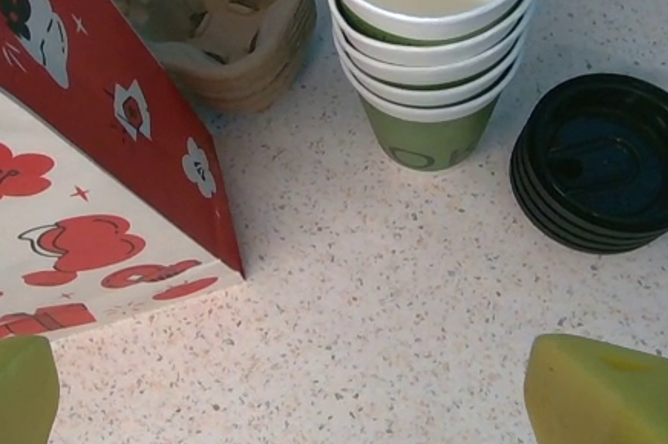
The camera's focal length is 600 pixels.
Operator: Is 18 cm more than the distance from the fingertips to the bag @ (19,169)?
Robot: yes
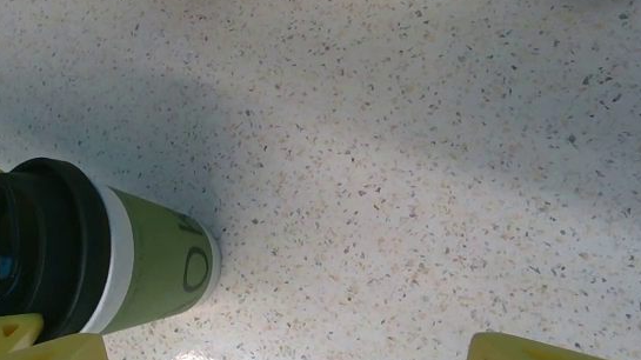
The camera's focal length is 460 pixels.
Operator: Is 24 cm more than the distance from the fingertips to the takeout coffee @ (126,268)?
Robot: yes
